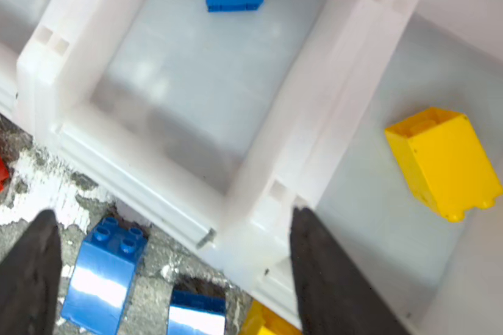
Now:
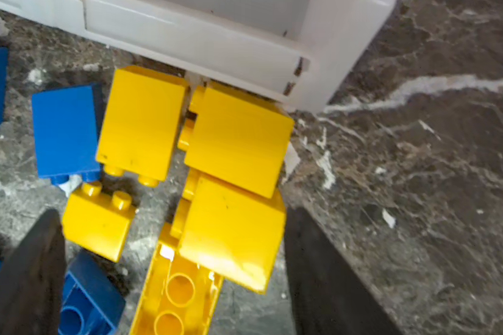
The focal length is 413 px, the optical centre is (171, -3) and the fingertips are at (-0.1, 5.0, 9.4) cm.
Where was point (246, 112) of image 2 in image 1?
out of view
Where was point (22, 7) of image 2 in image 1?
[194, 245]
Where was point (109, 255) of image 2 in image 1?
out of view
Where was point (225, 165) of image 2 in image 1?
out of view
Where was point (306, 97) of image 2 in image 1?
out of view
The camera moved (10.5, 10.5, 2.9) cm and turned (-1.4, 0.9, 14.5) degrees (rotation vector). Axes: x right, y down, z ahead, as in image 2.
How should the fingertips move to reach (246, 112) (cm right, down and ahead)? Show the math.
Match in image 1: out of view, so can't triangulate
Depth ≈ 17.2 cm
Right of the camera ≈ 3.1 cm
Down from the camera ≈ 4.5 cm
Offset = (right, down, depth) - fingertips = (3.1, 4.5, 17.2) - (-0.1, 5.0, 9.4) = (3.2, -0.5, 7.8) cm
Between the fingers? no
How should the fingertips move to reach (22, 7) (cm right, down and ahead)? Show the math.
Match in image 1: (194, 245)
Lens distortion: small
Without the rotation = (194, 245) rotated by (1.4, -0.9, -14.5) degrees = (246, 219)
Shift in x = 246 - 22 = 224 px
Pixels from centre = 246 - 171 = 75 px
Depth = (focal length · move right - pixels from centre · move ahead) / shift = (413 · 10.5 - 75 · 2.9) / 224 = (4336.5 - 217.5) / 224 = 4119 / 224 = 18.4 cm
Right of the camera = (x - centre x) · depth / focal length = (22 - 171) · 18.4 / 413 = -6.6 cm
Down from the camera = (y - centre y) · depth / focal length = (7 - (-3)) · 18.4 / 413 = 0.4 cm
Offset = (right, down, depth) - fingertips = (-6.6, 0.4, 18.4) - (-0.1, 5.0, 9.4) = (-6.5, -4.6, 9.0) cm
Between the fingers? no
